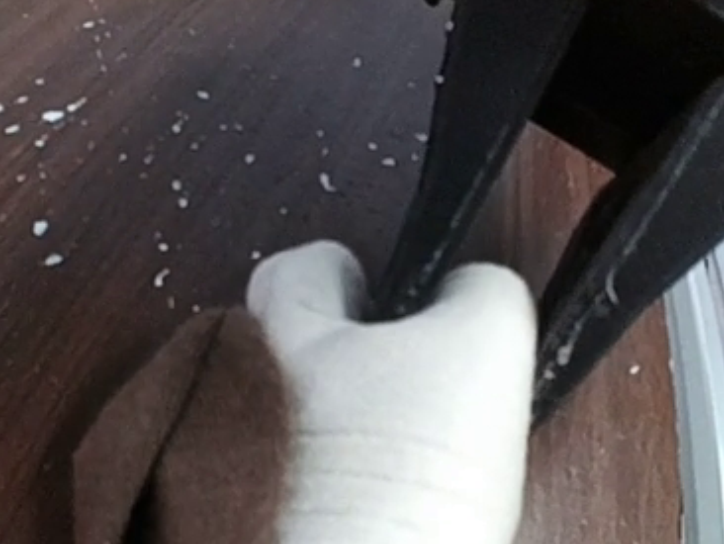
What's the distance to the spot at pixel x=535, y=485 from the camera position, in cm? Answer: 13.4
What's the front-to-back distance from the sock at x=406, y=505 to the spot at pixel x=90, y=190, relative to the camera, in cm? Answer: 7.4
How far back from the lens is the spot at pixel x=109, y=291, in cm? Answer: 13.1
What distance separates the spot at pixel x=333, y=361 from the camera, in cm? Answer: 8.9
